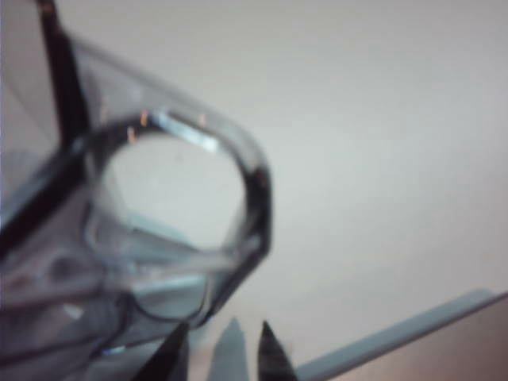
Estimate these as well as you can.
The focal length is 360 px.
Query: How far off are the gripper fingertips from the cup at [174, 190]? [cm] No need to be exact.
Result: Around 8 centimetres to the cup at [174, 190].
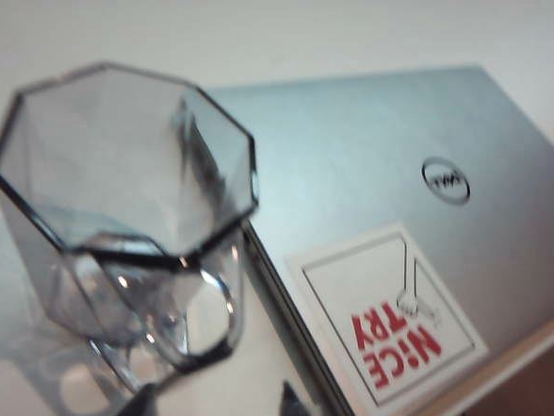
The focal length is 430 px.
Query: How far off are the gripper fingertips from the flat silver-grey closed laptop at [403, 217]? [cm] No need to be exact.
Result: Around 21 centimetres to the flat silver-grey closed laptop at [403, 217].
